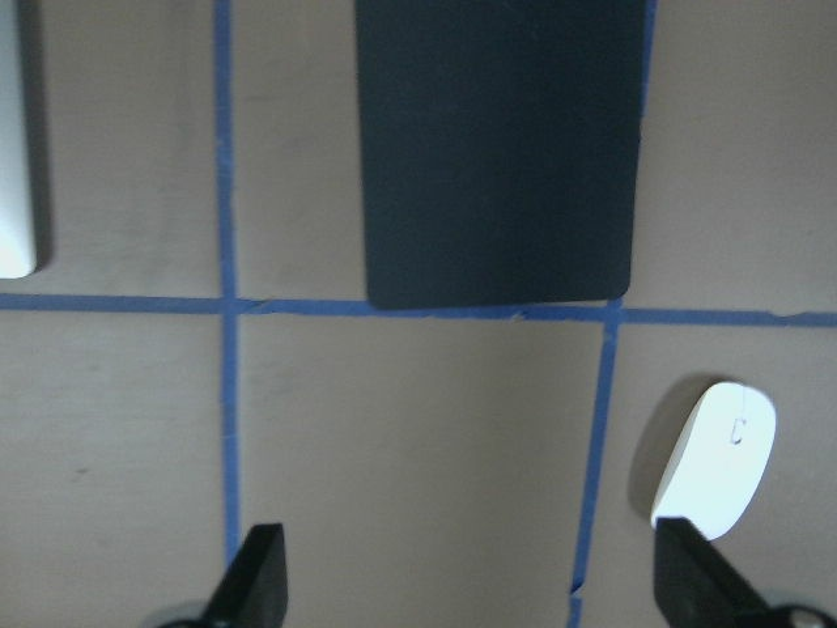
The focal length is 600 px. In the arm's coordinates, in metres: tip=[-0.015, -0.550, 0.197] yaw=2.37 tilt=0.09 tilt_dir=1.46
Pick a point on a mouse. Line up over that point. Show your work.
Mouse: at (716, 465)
Going straight down, the gripper lands at: (424, 358)
Error right in the image ≈ 0.177 m
Error up in the image ≈ -0.070 m
Image right, in the arm's axes = (cos(yaw), sin(yaw)) = (cos(2.37), sin(2.37)) = (-0.717, 0.697)
Image up, in the arm's axes = (-sin(yaw), cos(yaw)) = (-0.697, -0.717)
Move = error right × image right + error up × image up = 0.177 × (-0.717, 0.697) + (-0.070) × (-0.697, -0.717) = (-0.078, 0.174) m
Goal = tip + move = (-0.015, -0.550) + (-0.078, 0.174) = (-0.093, -0.376) m
Distance to move = √((-0.078)² + 0.174²) = 0.191 m
Lined up before moving (within 0.02 m)? 0.191 ≥ 0.02, so no
